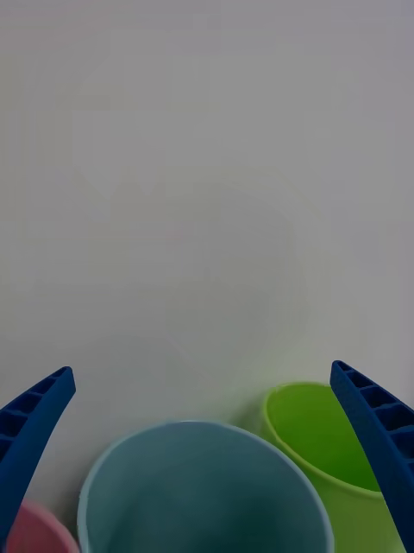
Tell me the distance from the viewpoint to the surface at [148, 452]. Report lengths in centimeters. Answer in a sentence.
The surface at [148, 452] is at a depth of 28.8 cm.
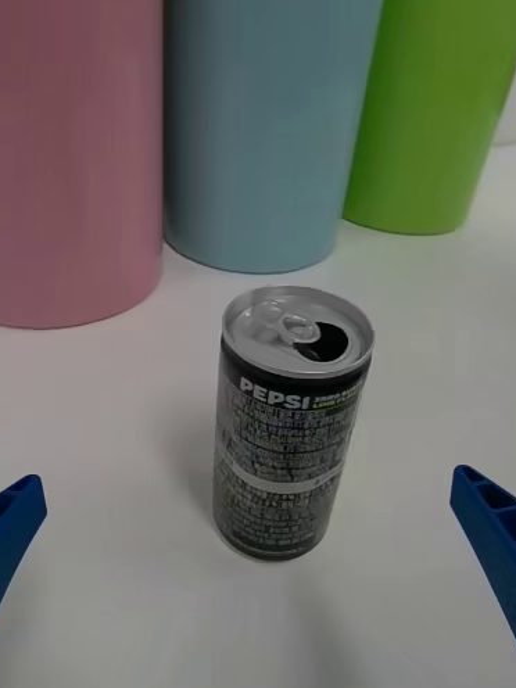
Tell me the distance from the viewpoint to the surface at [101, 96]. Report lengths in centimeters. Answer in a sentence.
The surface at [101, 96] is at a depth of 28.0 cm.
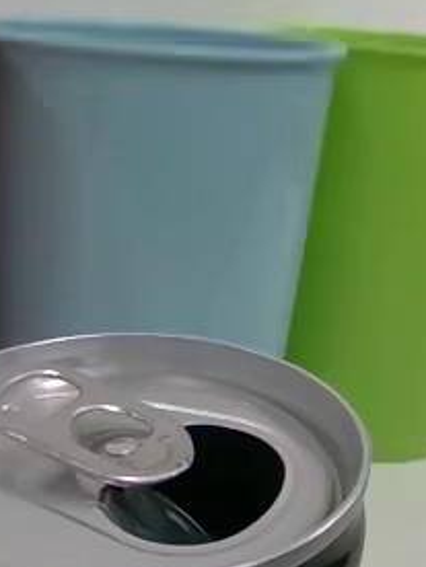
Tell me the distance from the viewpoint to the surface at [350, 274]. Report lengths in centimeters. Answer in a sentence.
The surface at [350, 274] is at a depth of 42.7 cm.
